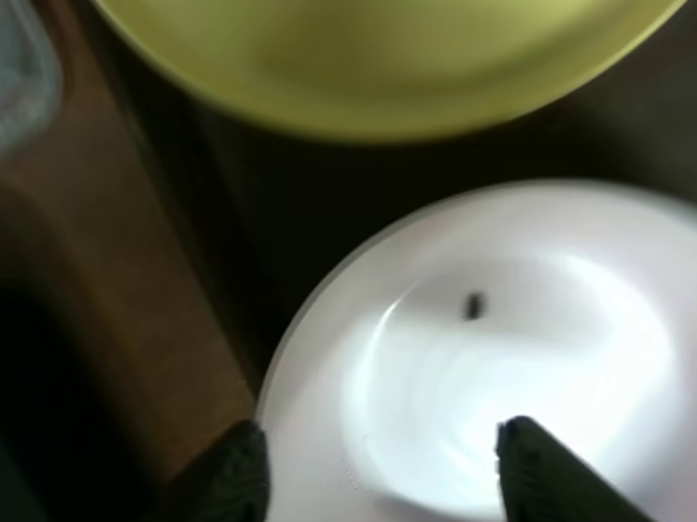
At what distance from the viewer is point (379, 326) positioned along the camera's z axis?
0.483 ft

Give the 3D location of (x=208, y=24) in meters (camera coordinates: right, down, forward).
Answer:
(-0.038, -0.065, 0.152)

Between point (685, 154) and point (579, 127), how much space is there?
1.12 inches

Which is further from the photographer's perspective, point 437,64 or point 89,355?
point 89,355

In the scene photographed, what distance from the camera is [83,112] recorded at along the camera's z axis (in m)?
0.163

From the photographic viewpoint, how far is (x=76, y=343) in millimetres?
169

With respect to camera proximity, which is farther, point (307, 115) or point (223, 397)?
point (223, 397)

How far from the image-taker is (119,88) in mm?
160

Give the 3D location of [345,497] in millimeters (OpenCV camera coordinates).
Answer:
(-1, 65, 153)

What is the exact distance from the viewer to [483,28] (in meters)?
0.142

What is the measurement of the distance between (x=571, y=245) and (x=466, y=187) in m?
0.032

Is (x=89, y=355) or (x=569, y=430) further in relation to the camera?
(x=89, y=355)

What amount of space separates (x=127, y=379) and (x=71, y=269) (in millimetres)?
36

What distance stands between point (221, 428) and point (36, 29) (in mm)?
124

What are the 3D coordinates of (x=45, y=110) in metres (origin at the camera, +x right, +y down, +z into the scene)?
(-0.087, -0.044, 0.164)

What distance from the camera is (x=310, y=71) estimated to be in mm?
148

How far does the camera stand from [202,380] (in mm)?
166

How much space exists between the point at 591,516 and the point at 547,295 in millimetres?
82

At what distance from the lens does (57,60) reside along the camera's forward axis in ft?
0.526

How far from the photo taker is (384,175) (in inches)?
5.95

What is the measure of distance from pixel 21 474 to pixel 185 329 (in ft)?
0.235
